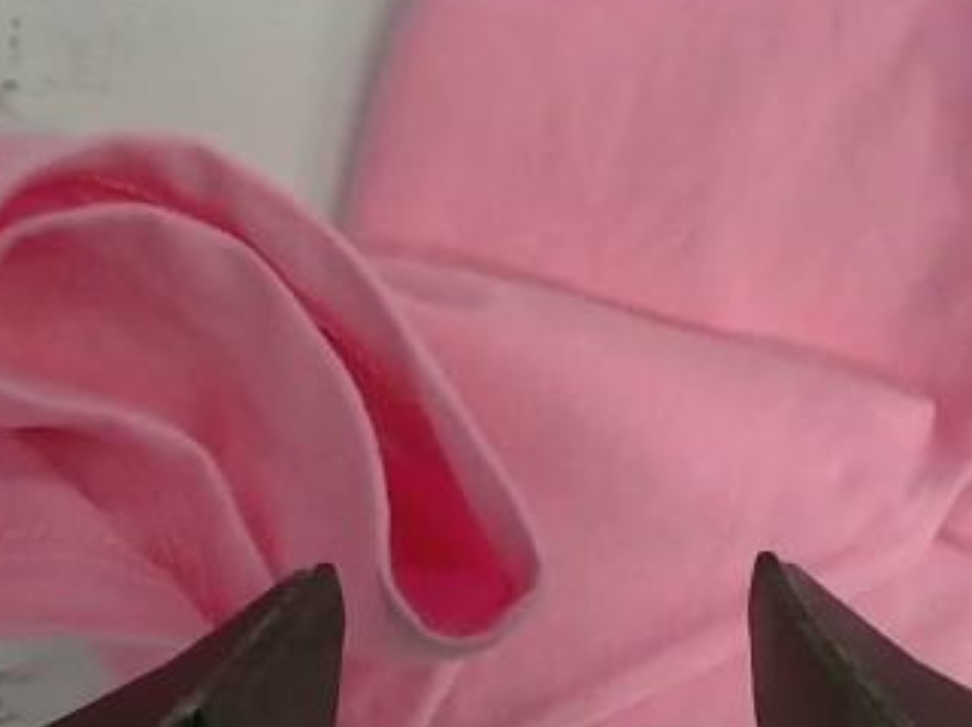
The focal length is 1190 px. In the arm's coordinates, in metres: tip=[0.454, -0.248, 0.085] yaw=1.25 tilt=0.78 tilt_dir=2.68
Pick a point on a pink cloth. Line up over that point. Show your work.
Pink cloth: pixel (937, 168)
Spot straight below the gripper: (533, 583)
Gap right in the picture ≈ 0.086 m
Gap up in the picture ≈ 0.062 m
Picture right, in the arm's axes = (cos(yaw), sin(yaw)) = (cos(1.25), sin(1.25)) = (0.315, 0.949)
Picture up, in the arm's axes = (-sin(yaw), cos(yaw)) = (-0.949, 0.315)
Move = gap right × picture right + gap up × picture up = 0.086 × (0.315, 0.949) + 0.062 × (-0.949, 0.315) = (-0.032, 0.101) m
Goal = tip + move = (0.454, -0.248) + (-0.032, 0.101) = (0.422, -0.147) m
Length of the move = √((-0.032)² + 0.101²) = 0.106 m
Lined up before the move (within 0.02 m)? 0.106 ≥ 0.02, so no
